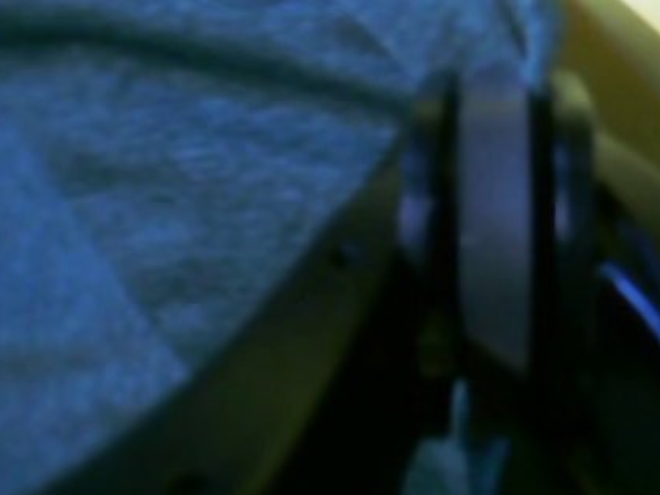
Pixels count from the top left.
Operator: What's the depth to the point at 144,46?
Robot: 0.168 m
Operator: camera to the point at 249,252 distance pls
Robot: 0.160 m
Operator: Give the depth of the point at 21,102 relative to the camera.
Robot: 0.180 m
